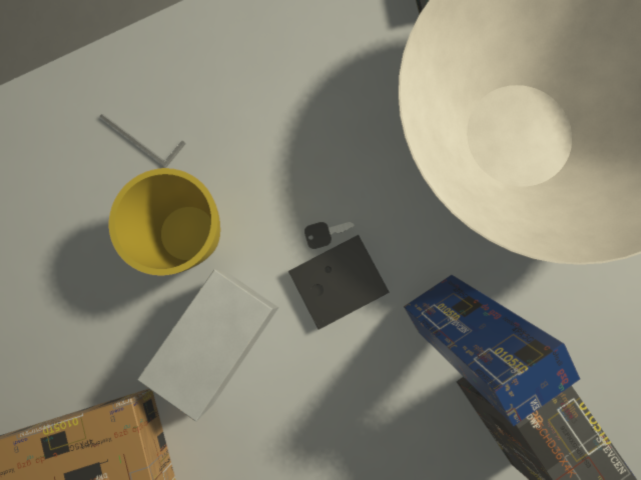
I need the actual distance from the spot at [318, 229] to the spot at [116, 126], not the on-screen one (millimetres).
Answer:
~207 mm
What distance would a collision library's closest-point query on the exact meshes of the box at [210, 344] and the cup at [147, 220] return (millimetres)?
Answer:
~11 mm
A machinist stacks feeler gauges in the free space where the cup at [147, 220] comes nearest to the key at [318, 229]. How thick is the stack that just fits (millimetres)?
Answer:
~73 mm
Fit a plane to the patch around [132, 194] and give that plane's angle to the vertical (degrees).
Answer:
~8°
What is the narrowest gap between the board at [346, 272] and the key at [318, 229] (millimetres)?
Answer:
~5 mm
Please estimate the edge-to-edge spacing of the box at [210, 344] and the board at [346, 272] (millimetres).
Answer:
~22 mm
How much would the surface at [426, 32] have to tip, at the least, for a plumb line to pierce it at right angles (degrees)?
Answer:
~57°
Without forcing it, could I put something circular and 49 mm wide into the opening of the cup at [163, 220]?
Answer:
yes
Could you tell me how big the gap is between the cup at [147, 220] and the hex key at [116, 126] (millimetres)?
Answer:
~36 mm
